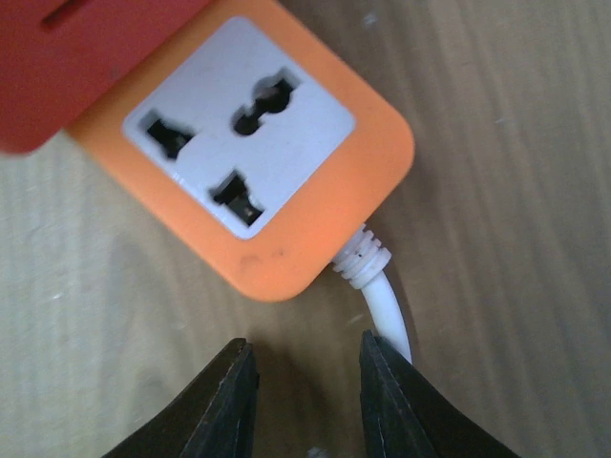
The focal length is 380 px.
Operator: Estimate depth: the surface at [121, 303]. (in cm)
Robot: 9.6 cm, roughly.
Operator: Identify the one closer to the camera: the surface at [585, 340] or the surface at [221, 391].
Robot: The surface at [221, 391] is closest.
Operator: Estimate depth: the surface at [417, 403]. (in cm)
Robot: Somewhere near 6.1 cm.
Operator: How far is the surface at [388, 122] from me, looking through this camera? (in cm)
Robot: Somewhere near 7.5 cm.
